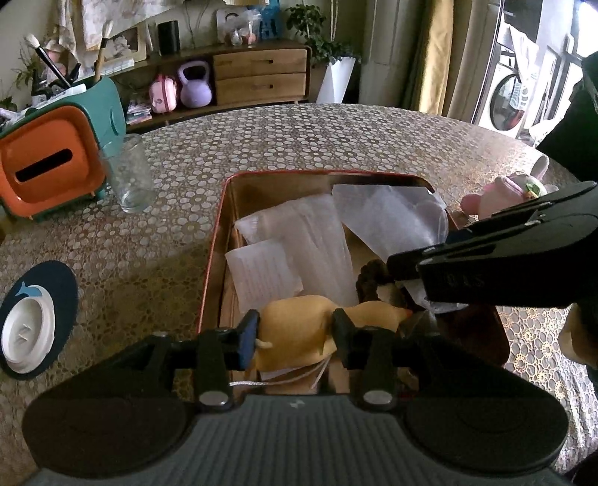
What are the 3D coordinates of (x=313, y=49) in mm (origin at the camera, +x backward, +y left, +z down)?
(-1256, -95, -1100)

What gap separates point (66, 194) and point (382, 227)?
0.366 m

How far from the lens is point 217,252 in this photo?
0.185 metres

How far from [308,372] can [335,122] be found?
16.60 inches

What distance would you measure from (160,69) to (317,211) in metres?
1.556

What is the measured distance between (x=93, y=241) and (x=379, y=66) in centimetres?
172.6

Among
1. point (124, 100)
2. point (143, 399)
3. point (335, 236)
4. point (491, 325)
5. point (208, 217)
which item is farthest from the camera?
point (124, 100)

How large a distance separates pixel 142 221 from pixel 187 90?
4.324ft

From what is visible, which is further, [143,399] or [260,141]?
[260,141]

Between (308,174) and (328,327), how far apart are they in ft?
0.459

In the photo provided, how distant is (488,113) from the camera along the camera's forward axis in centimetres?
139.6

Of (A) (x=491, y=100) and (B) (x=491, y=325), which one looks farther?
(A) (x=491, y=100)

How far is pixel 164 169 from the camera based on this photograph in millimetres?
345

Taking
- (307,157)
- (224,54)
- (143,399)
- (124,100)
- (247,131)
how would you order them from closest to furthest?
1. (143,399)
2. (307,157)
3. (247,131)
4. (224,54)
5. (124,100)

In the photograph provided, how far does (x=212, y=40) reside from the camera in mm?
1287

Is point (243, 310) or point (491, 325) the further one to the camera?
point (243, 310)

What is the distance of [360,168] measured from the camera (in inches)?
13.96

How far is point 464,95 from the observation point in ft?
4.176

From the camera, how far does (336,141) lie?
1.330 ft

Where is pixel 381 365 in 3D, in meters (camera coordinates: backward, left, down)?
(-0.074, -0.025, 0.034)

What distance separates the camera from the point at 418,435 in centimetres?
4.4

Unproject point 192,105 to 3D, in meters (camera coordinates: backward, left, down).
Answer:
(-1.301, 0.563, -0.780)

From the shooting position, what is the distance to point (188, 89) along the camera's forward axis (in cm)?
122.8
